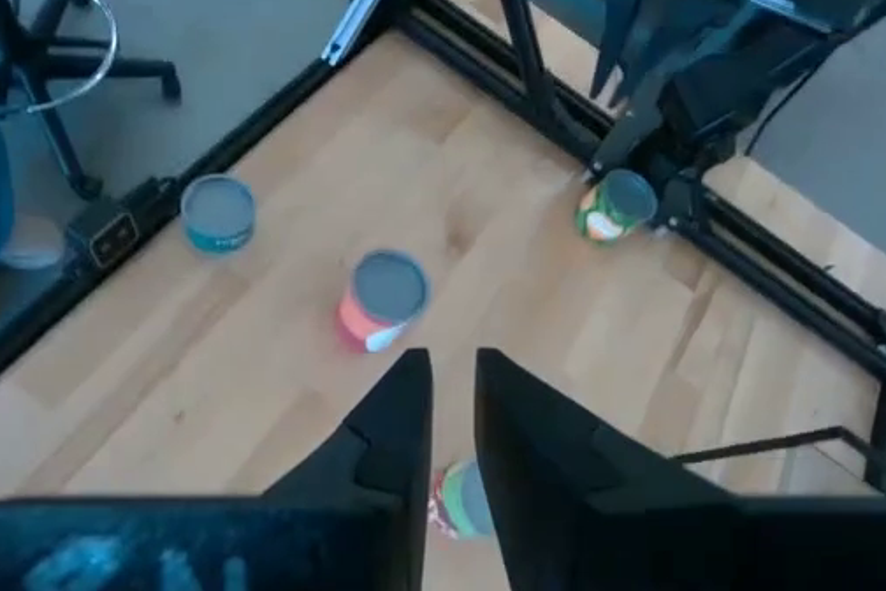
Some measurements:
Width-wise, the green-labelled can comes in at 2.3 in.
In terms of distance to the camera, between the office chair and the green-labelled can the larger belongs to the office chair.
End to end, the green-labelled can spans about 3.3 in.
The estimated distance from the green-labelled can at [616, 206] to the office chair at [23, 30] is 54.8 in.
